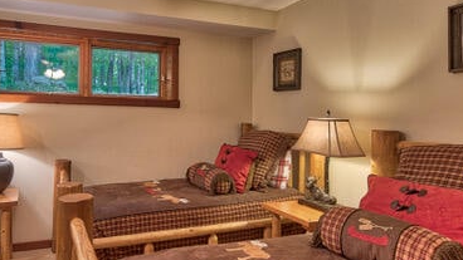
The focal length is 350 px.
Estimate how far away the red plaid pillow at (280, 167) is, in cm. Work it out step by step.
Endpoints: (287, 150), (279, 189)
Actual size ≈ 35.7 cm
Apparent size = sqrt((287 - 279)^2 + (189 - 150)^2) = 40 px
Depth = focal length * actual size / apparent size = 350 * 35.7 / 40 = 312.4 cm
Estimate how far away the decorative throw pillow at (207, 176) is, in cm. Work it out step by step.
Endpoints: (187, 168), (234, 191)
Actual size ≈ 42.0 cm
Apparent size = sqrt((234 - 187)^2 + (191 - 168)^2) = 52 px
Depth = focal length * actual size / apparent size = 350 * 42.0 / 52 = 282.7 cm
